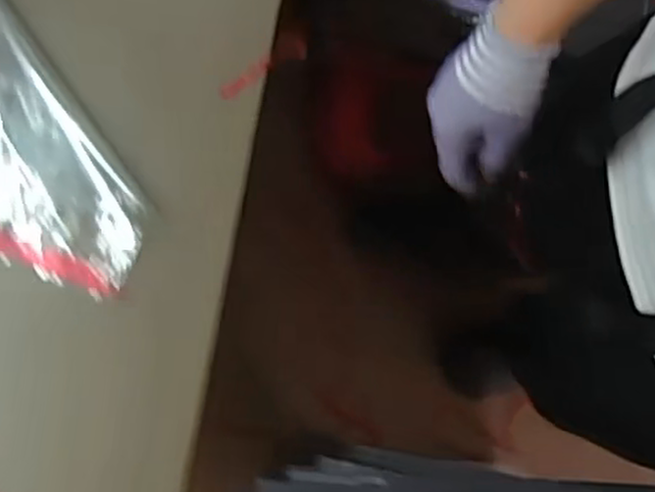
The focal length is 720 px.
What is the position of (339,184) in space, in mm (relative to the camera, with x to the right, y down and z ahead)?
(20, -98, 1135)

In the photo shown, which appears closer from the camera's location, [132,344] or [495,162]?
[495,162]

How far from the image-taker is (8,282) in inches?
22.53

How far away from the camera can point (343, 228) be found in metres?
1.174

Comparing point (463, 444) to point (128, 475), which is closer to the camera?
point (128, 475)

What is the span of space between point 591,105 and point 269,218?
620 millimetres

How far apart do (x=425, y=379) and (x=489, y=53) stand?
2.838ft

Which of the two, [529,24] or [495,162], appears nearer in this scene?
[529,24]

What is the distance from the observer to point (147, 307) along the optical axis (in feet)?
1.906

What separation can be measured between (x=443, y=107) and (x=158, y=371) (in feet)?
0.981

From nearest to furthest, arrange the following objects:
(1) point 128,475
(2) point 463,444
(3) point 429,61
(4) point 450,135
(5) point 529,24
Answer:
(5) point 529,24
(4) point 450,135
(1) point 128,475
(3) point 429,61
(2) point 463,444

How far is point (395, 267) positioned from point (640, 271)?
778mm

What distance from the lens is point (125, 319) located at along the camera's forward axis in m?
0.577

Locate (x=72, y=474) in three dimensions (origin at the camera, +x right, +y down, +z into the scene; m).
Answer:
(-0.186, 0.166, 0.551)

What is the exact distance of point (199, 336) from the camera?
58.6cm

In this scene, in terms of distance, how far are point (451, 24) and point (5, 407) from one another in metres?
0.629

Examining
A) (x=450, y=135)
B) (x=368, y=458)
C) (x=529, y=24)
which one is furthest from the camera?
(x=368, y=458)

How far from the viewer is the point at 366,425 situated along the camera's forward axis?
1268 mm

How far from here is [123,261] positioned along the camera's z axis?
556 millimetres

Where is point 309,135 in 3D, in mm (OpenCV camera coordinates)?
(-26, -167, 1079)

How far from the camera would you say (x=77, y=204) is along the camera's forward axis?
57.6cm

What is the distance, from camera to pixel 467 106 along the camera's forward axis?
0.478 m

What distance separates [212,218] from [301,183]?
541mm
